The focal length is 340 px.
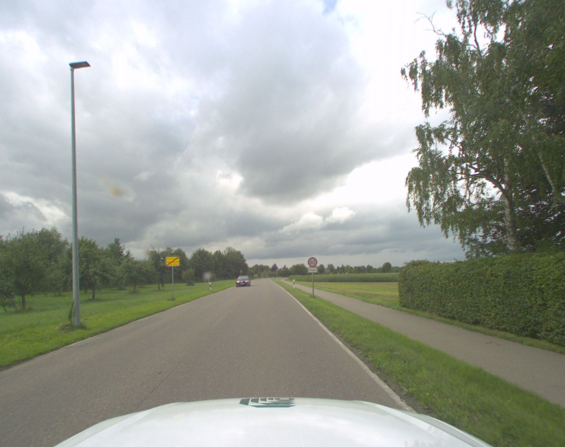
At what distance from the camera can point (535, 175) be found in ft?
32.8

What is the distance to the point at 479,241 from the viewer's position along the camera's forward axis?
1781 centimetres

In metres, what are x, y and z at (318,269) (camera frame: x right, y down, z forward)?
(2.18, 2.90, 20.84)

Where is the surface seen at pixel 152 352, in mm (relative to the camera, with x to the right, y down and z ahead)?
(-2575, 2501, 6181)

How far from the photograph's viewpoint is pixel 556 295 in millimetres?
8771

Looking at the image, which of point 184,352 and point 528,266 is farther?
point 528,266

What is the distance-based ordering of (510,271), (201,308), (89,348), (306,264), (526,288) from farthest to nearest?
1. (306,264)
2. (201,308)
3. (510,271)
4. (526,288)
5. (89,348)

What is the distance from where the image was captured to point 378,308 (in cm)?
1864

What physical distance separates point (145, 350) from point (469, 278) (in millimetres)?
11255

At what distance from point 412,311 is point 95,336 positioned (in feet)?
46.6

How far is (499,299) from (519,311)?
826mm

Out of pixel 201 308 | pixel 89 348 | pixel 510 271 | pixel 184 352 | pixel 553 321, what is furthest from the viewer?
pixel 201 308

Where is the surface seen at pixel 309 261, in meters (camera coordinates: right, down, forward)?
(1.62, 2.39, 21.08)

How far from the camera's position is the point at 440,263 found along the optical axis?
596 inches

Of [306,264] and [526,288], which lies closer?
[526,288]

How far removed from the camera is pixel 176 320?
1090cm

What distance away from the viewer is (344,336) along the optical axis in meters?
7.69

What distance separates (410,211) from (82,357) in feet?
52.1

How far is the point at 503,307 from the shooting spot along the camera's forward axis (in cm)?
1061

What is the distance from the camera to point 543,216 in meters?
16.4

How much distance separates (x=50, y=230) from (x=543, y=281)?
7161 centimetres

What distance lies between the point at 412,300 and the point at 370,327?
889 cm

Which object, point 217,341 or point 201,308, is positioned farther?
point 201,308
